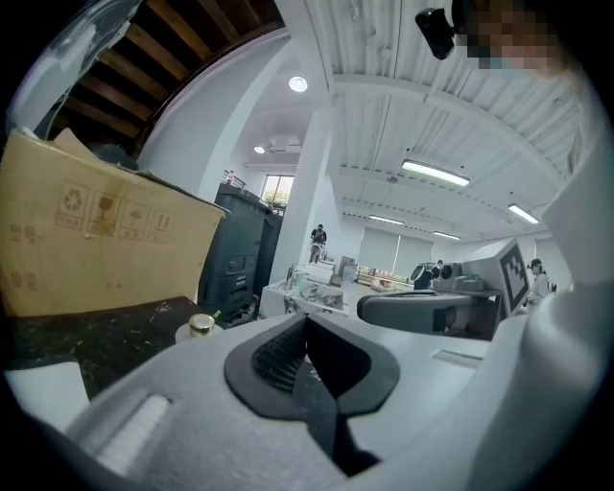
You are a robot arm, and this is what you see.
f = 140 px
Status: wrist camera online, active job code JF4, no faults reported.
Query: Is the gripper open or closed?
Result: It looks at least partly open
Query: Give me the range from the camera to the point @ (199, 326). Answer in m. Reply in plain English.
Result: The depth is 0.13 meters.
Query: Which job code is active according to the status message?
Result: JF4
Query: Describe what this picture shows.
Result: A wide fisheye view past a dark gripper shows a bright white room with strip lights, a cardboard box on a dark surface at the left, and several people around the room.
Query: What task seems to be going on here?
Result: Unclear; nothing is visibly being handled
